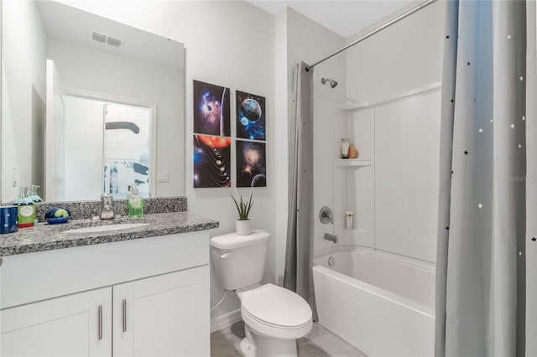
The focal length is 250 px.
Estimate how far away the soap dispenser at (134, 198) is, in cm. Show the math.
Edge pixels: (135, 184), (135, 217)
Physical size ≈ 19.8 cm
Apparent size = 217 − 184 = 33 px
Depth = focal length × physical size / apparent size = 250 × 19.8 / 33 = 150.0 cm
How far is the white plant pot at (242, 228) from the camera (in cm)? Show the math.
Edge pixels: (243, 219), (243, 235)
Physical size ≈ 11.1 cm
Apparent size = 235 − 219 = 16 px
Depth = focal length × physical size / apparent size = 250 × 11.1 / 16 = 173.4 cm
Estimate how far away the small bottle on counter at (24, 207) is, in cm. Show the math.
Edge pixels: (20, 186), (28, 227)
Physical size ≈ 18.7 cm
Apparent size = √((28 − 20)² + (227 − 186)²) = 42 px
Depth = focal length × physical size / apparent size = 250 × 18.7 / 42 = 111.3 cm
